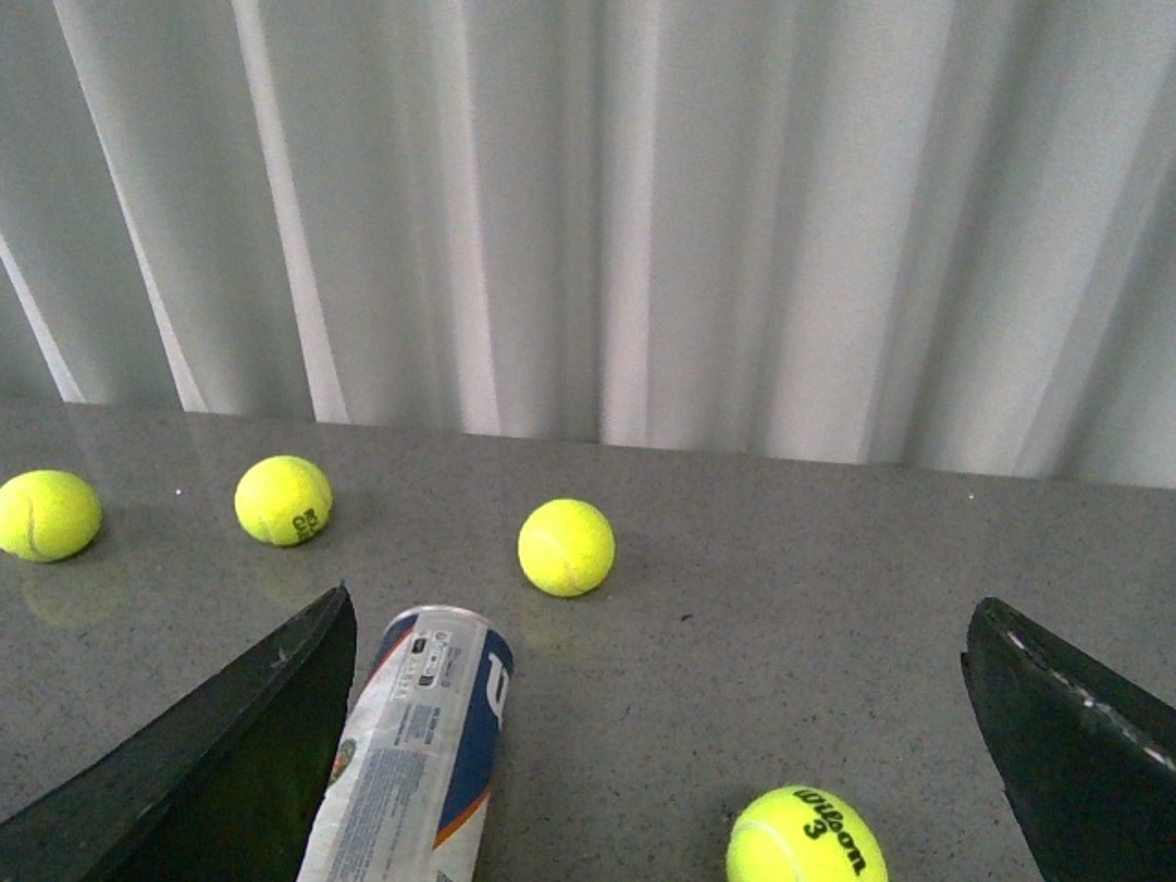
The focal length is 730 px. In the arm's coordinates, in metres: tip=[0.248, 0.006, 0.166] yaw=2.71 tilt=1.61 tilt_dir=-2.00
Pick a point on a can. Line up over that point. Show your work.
Can: pixel (414, 754)
Where the gripper would land: below the picture
Offset right in the picture ≈ -0.095 m
Offset up in the picture ≈ 0.152 m
Picture right, in the arm's axes = (cos(yaw), sin(yaw)) = (cos(2.71), sin(2.71)) = (-0.908, 0.418)
Picture up, in the arm's axes = (-sin(yaw), cos(yaw)) = (-0.418, -0.908)
Move = offset right * picture right + offset up * picture up = -0.095 * (-0.908, 0.418) + 0.152 * (-0.418, -0.908) = (0.023, -0.178) m
New position = tip + move = (0.248, 0.006) + (0.023, -0.178) = (0.271, -0.172) m
Length of the move = sqrt(0.023^2 + (-0.178)^2) = 0.179 m
Lined up before the move (within 0.02 m)? 0.179 >= 0.02, so no
